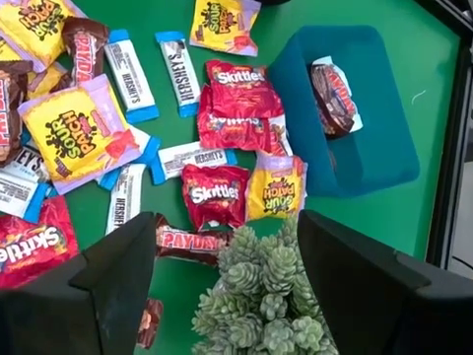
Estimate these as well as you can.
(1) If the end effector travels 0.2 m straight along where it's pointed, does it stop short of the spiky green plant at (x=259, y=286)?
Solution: Nope.
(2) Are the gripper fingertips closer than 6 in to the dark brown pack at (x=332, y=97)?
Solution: Nope.
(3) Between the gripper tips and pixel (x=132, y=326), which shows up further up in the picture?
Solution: The gripper tips are further up in the picture.
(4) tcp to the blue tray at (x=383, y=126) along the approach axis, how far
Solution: About 28.6 cm along the axis.
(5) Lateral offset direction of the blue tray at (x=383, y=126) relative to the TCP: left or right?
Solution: Should be right.
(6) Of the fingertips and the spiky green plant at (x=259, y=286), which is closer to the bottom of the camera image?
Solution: The spiky green plant at (x=259, y=286) is nearer the bottom of the camera image than the fingertips.
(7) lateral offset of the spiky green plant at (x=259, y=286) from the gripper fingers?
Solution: Close to 3.7 cm right.
